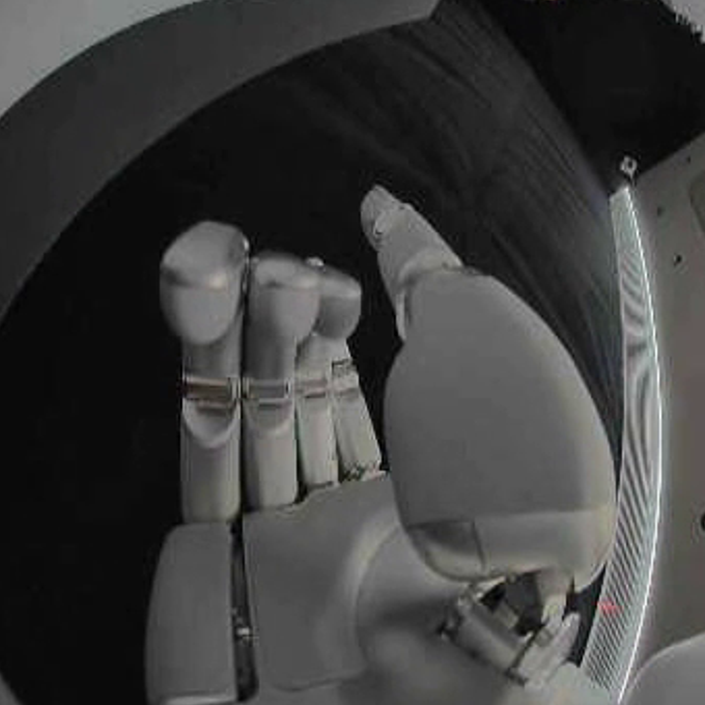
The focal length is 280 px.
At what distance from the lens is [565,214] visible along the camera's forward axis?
4.034 feet

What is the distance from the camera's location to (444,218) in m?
0.787

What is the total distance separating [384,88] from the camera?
779 millimetres

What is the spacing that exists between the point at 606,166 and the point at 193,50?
3.661m

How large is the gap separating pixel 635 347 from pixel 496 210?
4.883 ft

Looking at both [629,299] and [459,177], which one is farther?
[629,299]

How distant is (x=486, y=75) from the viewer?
1.147 m

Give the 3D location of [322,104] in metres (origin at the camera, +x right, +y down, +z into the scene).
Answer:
(-0.098, -0.550, 0.660)

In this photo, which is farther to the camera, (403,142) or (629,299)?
(629,299)

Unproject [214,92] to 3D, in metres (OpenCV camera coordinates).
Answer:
(-0.157, -0.218, 0.232)

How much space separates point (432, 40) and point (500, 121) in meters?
0.487

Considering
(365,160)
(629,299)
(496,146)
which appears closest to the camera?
(365,160)

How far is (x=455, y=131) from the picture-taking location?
896mm

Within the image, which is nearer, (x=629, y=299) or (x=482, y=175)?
(x=482, y=175)

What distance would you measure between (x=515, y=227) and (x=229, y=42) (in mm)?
1108

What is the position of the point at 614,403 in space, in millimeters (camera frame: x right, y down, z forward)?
(1500, 286, 1174)

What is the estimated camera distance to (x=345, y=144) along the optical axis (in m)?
0.672

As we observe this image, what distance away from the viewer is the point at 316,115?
2.114 ft

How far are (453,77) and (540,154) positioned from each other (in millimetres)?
703

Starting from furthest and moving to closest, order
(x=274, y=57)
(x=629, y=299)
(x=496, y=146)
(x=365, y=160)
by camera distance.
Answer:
(x=629, y=299) → (x=496, y=146) → (x=365, y=160) → (x=274, y=57)

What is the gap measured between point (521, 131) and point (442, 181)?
91.7 cm

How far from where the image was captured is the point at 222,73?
0.220 m

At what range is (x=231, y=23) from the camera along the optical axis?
17.7 centimetres
